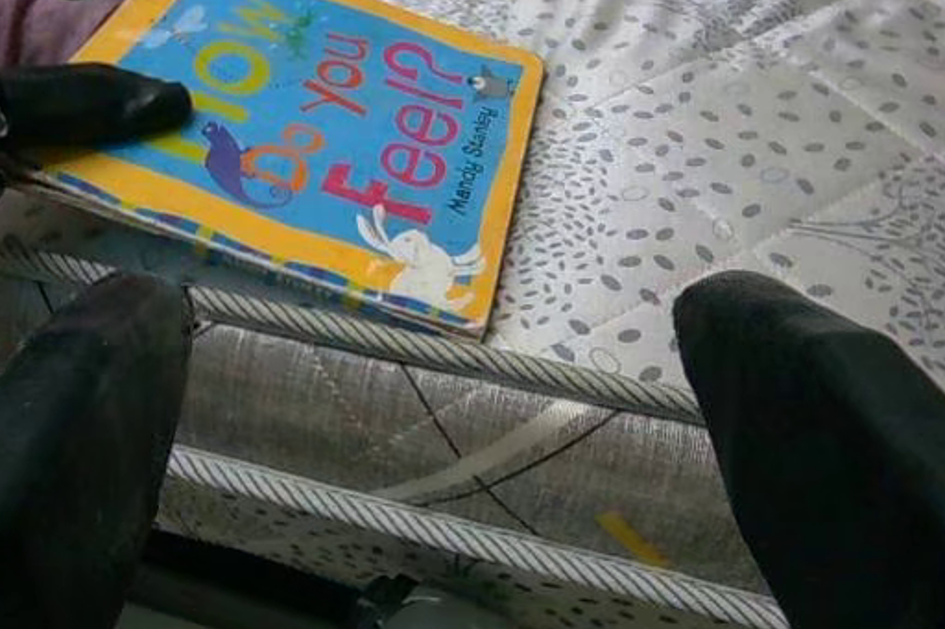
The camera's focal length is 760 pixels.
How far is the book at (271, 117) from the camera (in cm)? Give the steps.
Real size ≈ 18.9 cm
Edge pixels: (84, 48), (512, 206)
Size in pixels = √((512 - 84)² + (206 - 48)²) = 456 px
Depth = focal length · real size / size in pixels = 760 · 18.9 / 456 = 31.5 cm
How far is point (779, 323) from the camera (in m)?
0.078
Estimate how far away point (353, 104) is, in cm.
33.4
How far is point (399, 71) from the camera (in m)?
0.353
